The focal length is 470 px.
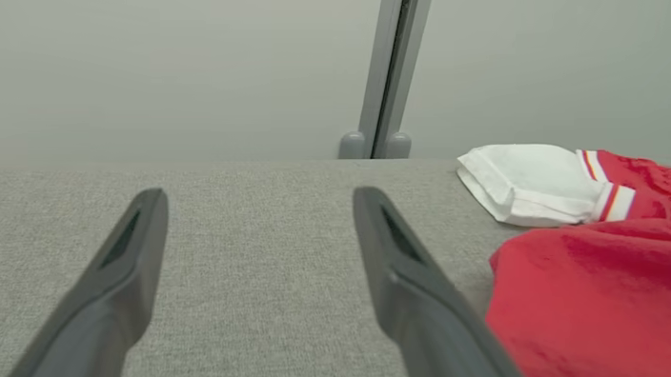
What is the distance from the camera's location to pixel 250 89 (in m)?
0.662

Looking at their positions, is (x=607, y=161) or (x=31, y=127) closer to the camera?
(x=607, y=161)

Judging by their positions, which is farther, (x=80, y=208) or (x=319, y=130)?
(x=319, y=130)

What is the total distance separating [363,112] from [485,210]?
406 millimetres

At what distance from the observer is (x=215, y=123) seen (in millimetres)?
679

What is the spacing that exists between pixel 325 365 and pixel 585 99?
0.741m

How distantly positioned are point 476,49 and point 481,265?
0.497 m

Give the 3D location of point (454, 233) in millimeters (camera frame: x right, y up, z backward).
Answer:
(76, -29, -316)

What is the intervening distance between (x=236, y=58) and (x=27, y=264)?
0.452m

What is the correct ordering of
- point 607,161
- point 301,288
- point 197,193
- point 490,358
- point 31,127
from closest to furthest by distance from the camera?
point 490,358, point 301,288, point 197,193, point 607,161, point 31,127

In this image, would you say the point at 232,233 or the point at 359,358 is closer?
the point at 359,358

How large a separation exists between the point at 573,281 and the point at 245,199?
0.201 metres

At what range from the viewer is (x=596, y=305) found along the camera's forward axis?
0.217m

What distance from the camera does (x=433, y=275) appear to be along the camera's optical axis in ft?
0.269

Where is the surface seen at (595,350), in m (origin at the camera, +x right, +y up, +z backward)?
(0.102, -0.064, -0.200)

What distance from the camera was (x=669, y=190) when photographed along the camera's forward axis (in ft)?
1.282

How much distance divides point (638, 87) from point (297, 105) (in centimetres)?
55.2

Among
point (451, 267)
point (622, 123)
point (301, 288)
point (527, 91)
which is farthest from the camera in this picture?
point (622, 123)

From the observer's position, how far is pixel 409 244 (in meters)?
0.090

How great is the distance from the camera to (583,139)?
2.717ft

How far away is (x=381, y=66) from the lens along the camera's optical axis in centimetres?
69.4

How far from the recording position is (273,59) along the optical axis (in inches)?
25.42

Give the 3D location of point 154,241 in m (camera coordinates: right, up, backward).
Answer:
(-0.035, -0.010, -0.087)
